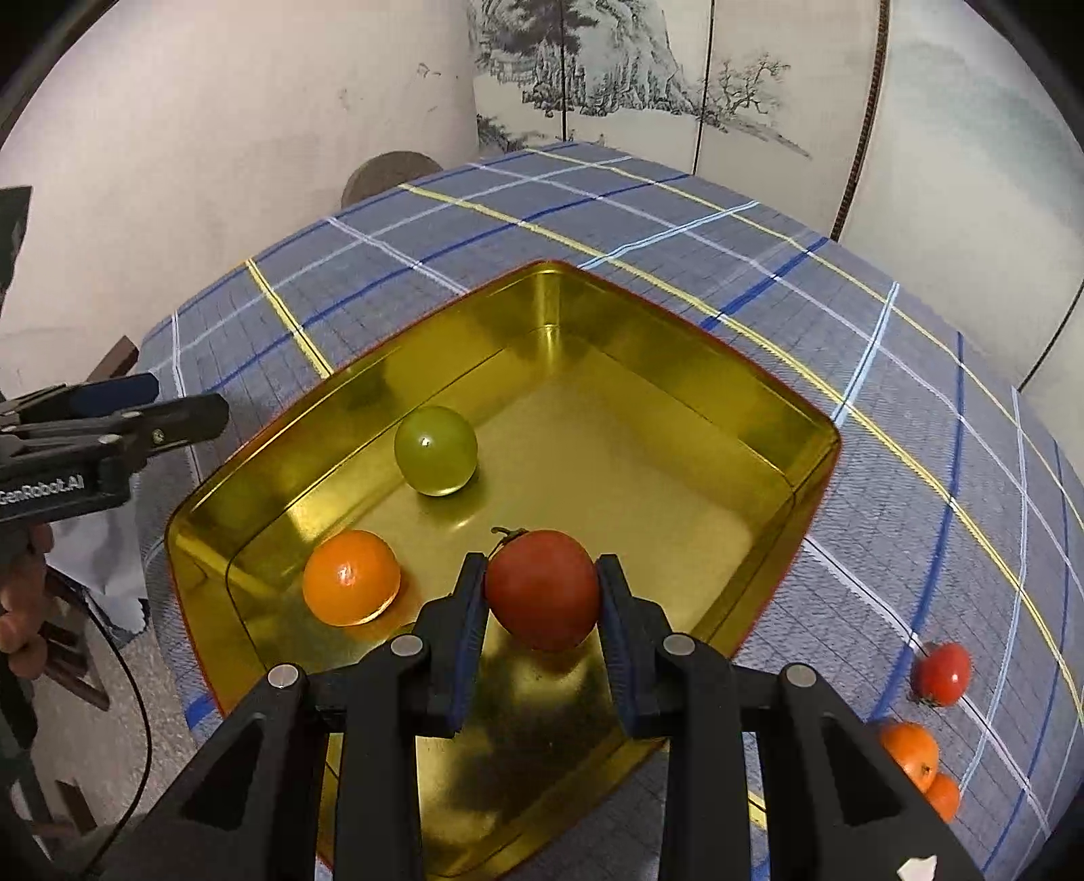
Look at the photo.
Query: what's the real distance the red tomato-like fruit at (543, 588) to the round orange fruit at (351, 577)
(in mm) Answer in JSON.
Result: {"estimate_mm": 72}
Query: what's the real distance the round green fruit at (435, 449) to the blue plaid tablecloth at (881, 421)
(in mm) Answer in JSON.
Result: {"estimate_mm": 268}
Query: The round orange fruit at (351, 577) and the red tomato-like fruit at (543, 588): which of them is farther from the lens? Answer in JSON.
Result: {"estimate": "round orange fruit"}
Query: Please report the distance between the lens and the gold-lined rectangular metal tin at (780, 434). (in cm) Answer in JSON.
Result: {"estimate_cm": 16.8}
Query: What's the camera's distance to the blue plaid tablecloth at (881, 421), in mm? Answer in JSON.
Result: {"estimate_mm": 203}
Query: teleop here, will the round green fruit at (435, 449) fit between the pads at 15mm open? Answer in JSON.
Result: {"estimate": false}
